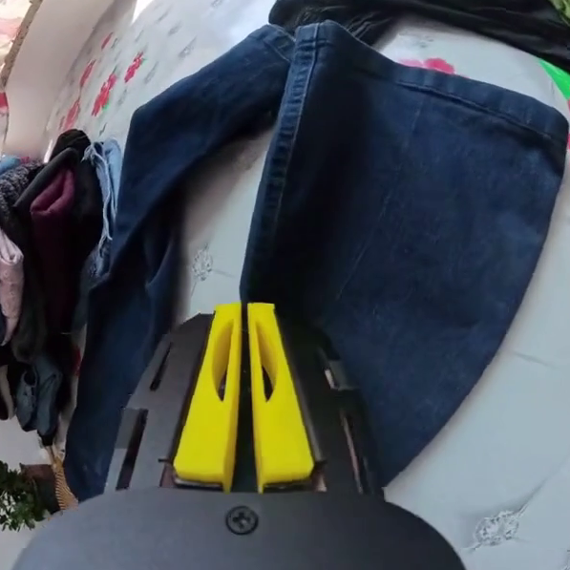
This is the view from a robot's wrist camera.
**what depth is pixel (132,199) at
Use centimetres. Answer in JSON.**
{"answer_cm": 24.9}

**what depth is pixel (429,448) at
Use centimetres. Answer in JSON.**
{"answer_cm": 13.9}

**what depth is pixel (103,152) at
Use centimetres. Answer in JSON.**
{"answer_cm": 33.8}

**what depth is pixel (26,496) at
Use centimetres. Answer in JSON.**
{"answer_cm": 42.7}

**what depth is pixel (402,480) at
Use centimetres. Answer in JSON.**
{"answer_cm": 14.4}

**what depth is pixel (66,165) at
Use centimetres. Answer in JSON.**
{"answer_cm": 32.4}

